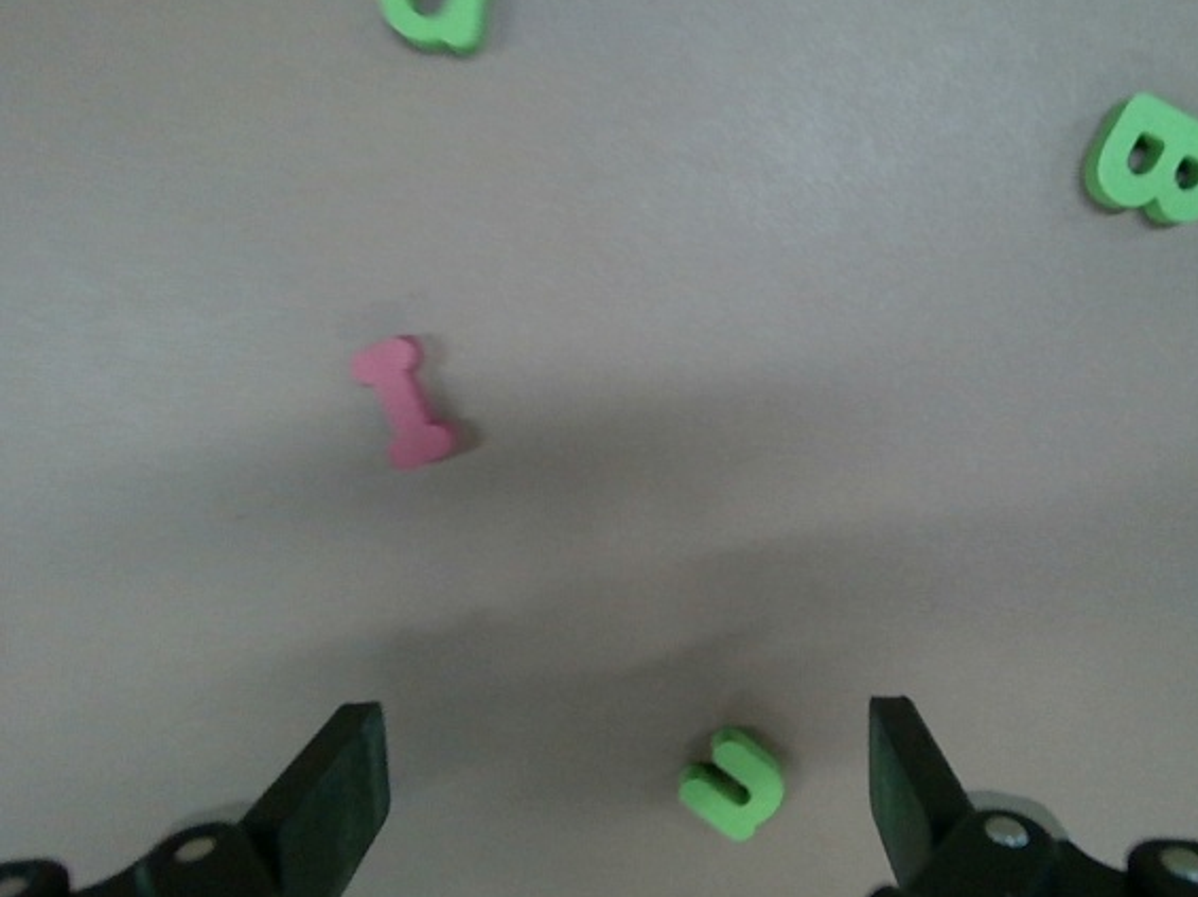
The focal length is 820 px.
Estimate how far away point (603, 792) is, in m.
0.231
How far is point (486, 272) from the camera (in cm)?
21.1
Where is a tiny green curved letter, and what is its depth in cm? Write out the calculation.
Pixel: (732, 781)
Edges: (709, 760), (769, 820)
Size in pixels = sqrt((769 - 709)**2 + (820 - 760)**2) = 85 px
Physical size ~ 2.2 cm
Distance from the camera = focal length * physical size / size in pixels = 820 * 2.2 / 85 = 21.2 cm
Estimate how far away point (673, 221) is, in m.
0.208
